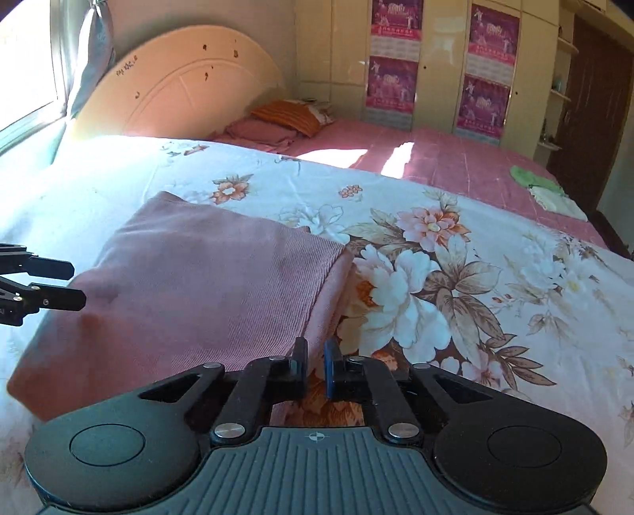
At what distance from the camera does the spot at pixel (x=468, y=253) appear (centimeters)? 30 centimeters.
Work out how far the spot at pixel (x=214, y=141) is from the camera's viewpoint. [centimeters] 133 centimeters.
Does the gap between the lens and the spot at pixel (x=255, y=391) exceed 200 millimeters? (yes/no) No.
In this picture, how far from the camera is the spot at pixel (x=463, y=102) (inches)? 71 inches.
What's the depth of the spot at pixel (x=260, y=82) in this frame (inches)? 63 inches.
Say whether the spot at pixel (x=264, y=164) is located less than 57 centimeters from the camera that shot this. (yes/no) Yes.
